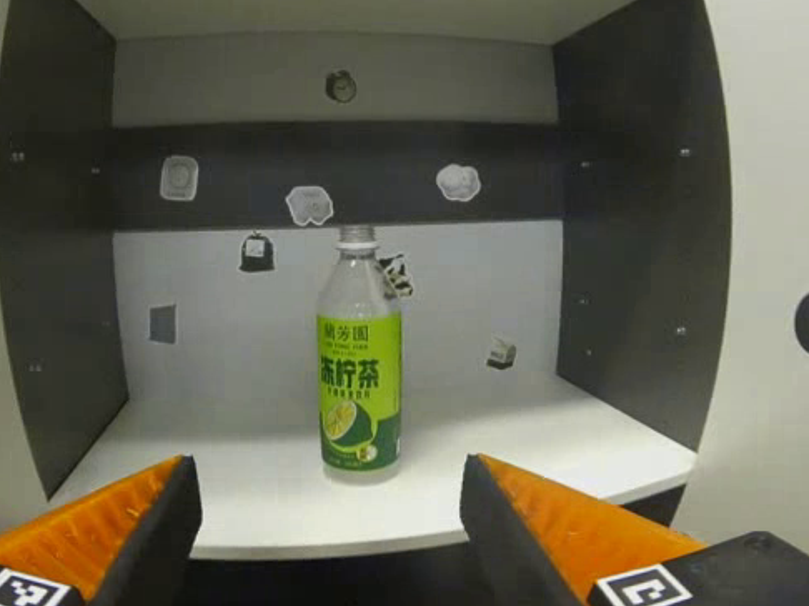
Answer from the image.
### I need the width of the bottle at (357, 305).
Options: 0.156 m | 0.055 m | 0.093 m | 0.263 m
0.055 m

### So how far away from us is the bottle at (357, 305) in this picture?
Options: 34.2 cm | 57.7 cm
34.2 cm

